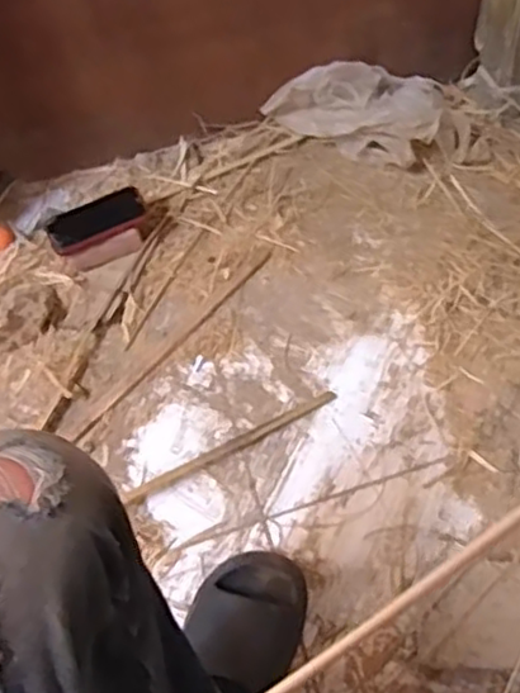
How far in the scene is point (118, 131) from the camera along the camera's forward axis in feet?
4.037

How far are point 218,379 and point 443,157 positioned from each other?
483mm

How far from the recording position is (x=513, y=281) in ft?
3.439

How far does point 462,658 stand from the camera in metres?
0.796

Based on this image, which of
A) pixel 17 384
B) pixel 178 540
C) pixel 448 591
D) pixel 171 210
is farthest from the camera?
pixel 171 210

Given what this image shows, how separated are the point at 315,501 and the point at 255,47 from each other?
2.119 ft

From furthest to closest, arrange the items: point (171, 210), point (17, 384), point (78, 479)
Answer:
point (171, 210) → point (17, 384) → point (78, 479)

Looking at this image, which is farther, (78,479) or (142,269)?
(142,269)

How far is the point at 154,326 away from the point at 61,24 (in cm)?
40.2

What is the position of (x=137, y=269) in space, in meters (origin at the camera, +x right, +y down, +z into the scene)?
(-0.165, -0.106, 1.130)

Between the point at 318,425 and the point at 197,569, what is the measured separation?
0.225 metres

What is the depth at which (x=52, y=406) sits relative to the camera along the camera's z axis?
3.408 ft

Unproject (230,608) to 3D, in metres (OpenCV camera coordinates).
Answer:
(-0.029, 0.274, 0.839)

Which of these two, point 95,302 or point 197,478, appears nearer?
point 197,478

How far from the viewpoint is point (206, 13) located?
1084mm

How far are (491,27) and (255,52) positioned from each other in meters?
0.355

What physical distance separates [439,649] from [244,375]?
1.370 ft

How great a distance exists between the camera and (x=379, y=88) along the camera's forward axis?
1.203m

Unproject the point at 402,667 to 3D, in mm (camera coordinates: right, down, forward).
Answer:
(155, 347, 846)

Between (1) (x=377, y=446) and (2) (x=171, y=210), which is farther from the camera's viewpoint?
(2) (x=171, y=210)

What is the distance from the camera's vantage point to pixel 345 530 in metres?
0.924

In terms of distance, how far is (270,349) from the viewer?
3.481ft

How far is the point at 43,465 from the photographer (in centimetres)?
44.6
